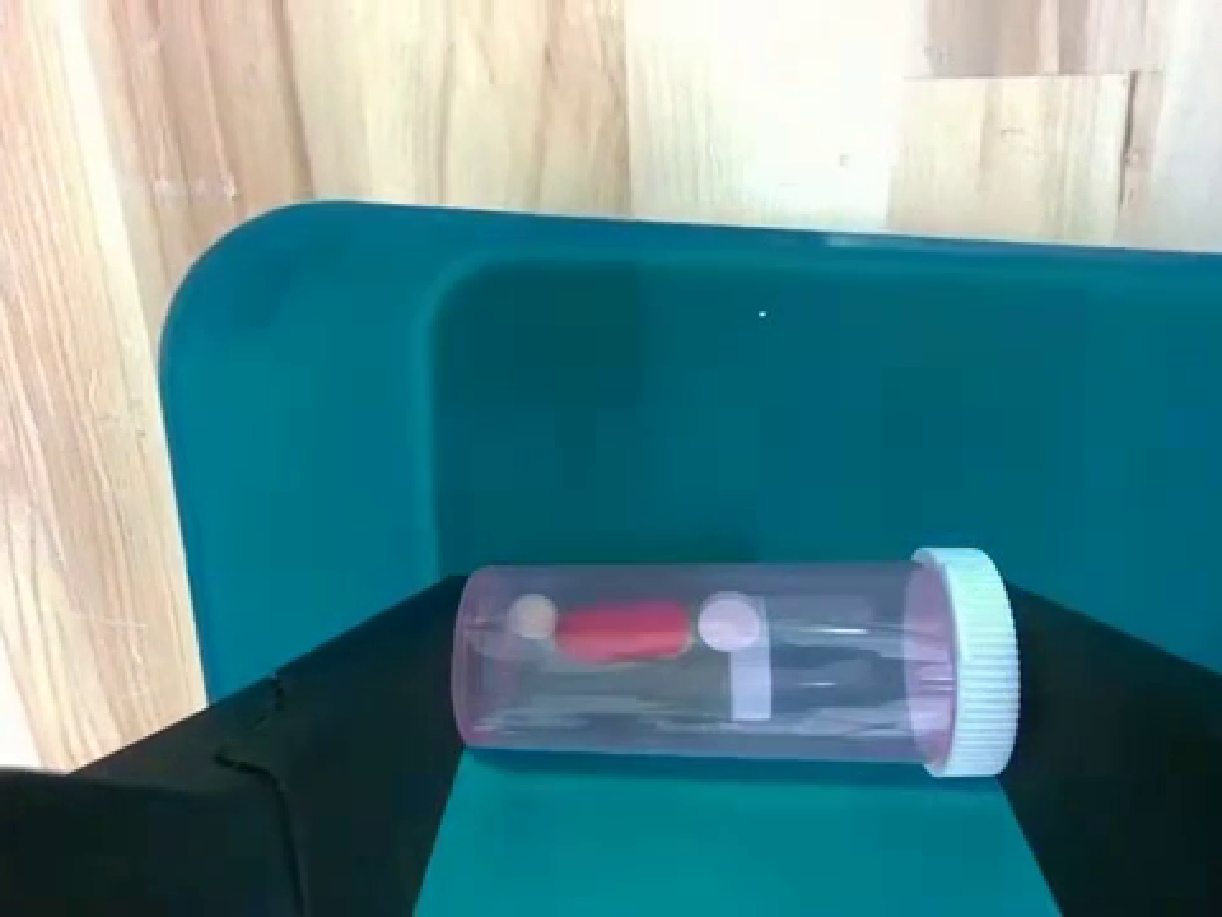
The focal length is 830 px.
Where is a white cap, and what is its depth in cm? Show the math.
Location: (973, 584)
Opposite edges: (963, 549), (975, 775)
Apparent size = sqrt((975 - 963)^2 + (775 - 549)^2) = 226 px
True size ≈ 2.4 cm
Depth = focal length * true size / apparent size = 830 * 2.4 / 226 = 8.8 cm
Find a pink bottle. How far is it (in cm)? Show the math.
Location: (815, 663)
Opposite edges: (737, 566), (737, 755)
Apparent size = 755 - 566 = 189 px
True size ≈ 2.1 cm
Depth = focal length * true size / apparent size = 830 * 2.1 / 189 = 9.2 cm
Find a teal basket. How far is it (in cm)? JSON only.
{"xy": [474, 390], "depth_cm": 14.9}
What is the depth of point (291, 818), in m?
0.060
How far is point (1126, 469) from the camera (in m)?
0.152
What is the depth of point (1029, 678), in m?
0.086
